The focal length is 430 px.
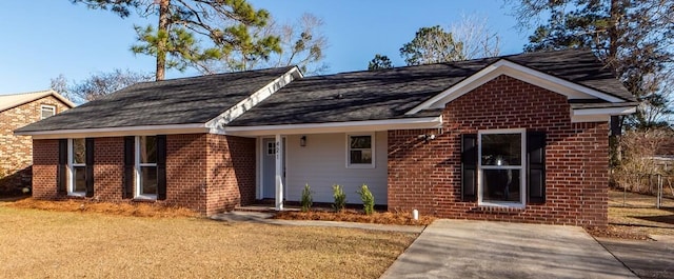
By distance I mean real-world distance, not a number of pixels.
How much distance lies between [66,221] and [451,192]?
8.72 m

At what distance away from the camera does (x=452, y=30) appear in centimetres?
2864

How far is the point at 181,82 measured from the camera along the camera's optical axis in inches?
643

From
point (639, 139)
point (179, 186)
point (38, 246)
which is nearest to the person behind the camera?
point (38, 246)

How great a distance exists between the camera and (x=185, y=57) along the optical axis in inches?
795

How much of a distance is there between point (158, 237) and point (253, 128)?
3958 millimetres

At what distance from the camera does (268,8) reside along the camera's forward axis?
20.9 metres

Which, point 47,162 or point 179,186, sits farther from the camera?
point 47,162

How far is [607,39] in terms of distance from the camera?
19484 mm

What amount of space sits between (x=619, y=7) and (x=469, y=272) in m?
11.9

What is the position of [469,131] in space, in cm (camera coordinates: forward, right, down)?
(941, 286, -18)

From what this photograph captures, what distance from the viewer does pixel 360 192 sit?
10781mm

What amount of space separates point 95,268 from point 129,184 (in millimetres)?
7086

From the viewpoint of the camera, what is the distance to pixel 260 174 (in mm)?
12961

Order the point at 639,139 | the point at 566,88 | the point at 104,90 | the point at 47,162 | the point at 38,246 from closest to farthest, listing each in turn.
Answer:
1. the point at 38,246
2. the point at 566,88
3. the point at 47,162
4. the point at 639,139
5. the point at 104,90

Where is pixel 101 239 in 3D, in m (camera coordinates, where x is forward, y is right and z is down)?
(7.80, -4.22, 1.80)

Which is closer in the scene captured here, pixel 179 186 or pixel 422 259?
pixel 422 259

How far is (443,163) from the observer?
378 inches

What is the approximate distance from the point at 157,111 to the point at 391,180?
23.8 ft

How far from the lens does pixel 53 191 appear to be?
1355 cm

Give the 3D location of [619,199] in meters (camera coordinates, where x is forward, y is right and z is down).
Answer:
(14.81, 9.64, 2.05)

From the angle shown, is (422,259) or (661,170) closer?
(422,259)

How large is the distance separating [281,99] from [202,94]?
9.20ft
